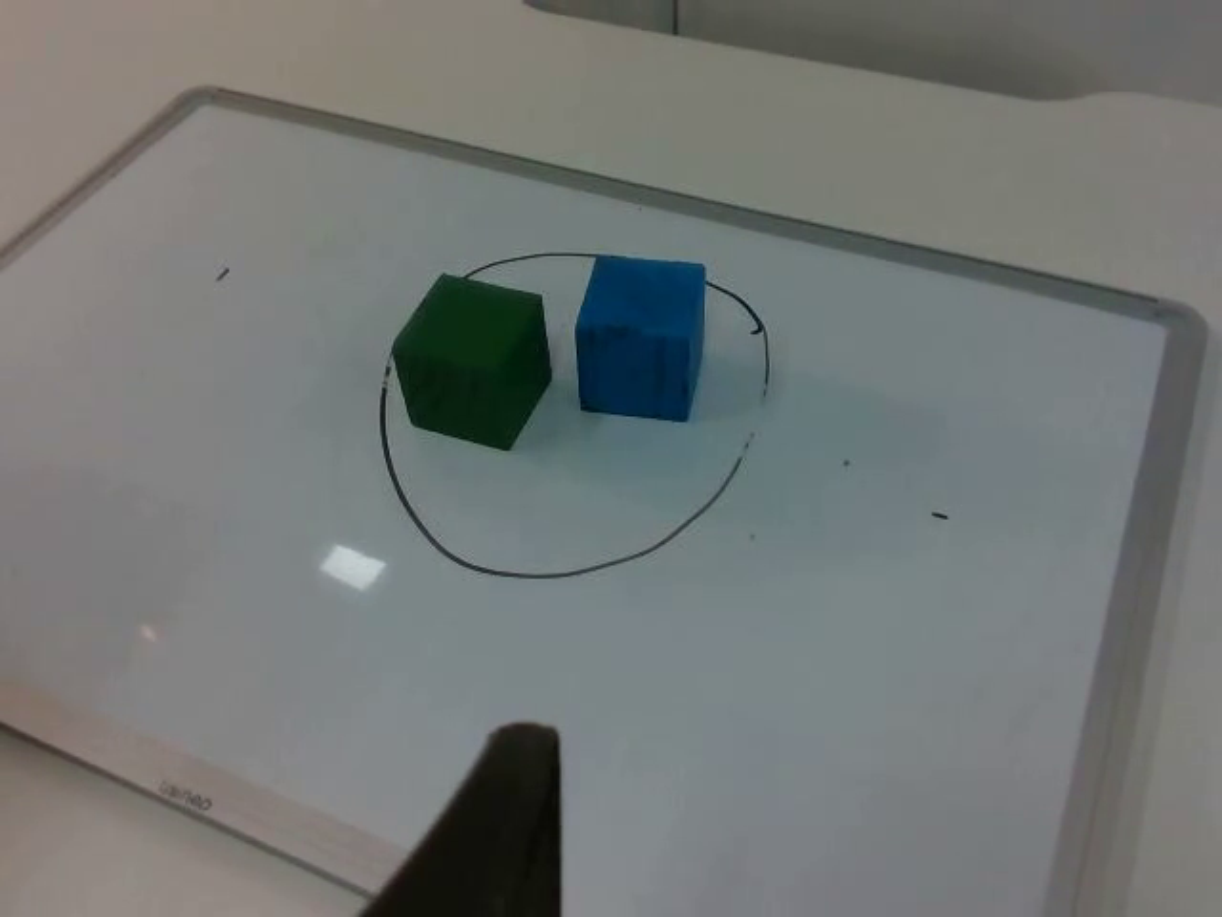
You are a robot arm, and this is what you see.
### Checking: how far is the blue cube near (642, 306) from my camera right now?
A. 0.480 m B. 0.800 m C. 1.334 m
A.

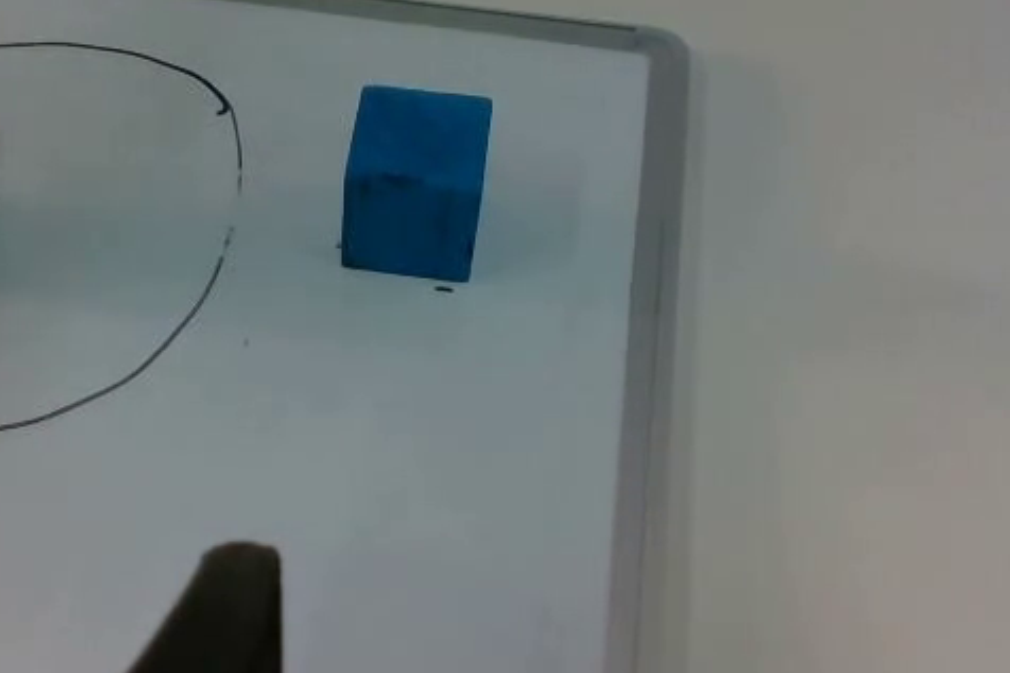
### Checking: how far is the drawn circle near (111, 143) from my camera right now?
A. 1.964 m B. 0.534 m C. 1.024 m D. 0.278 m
B.

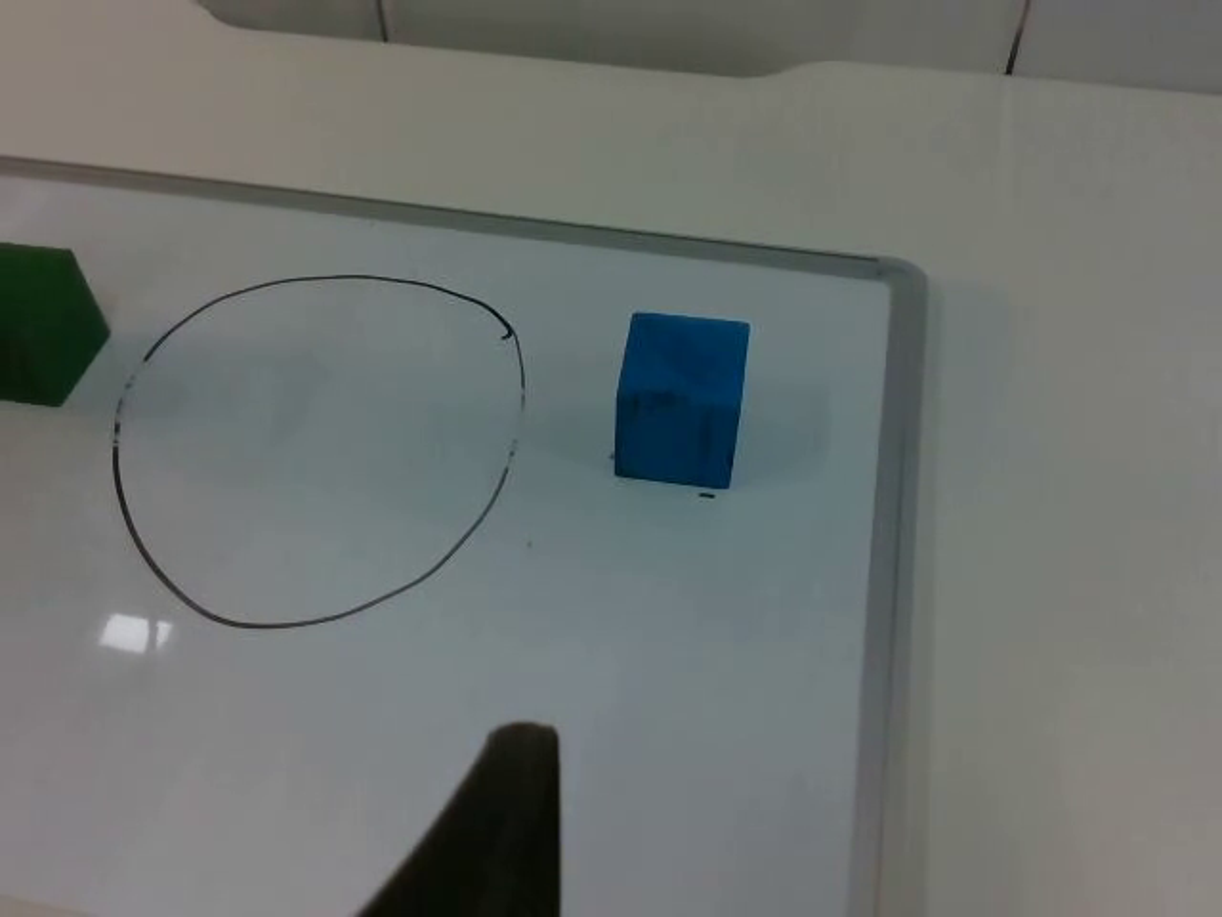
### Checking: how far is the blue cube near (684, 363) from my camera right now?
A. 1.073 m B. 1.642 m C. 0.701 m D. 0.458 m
D.

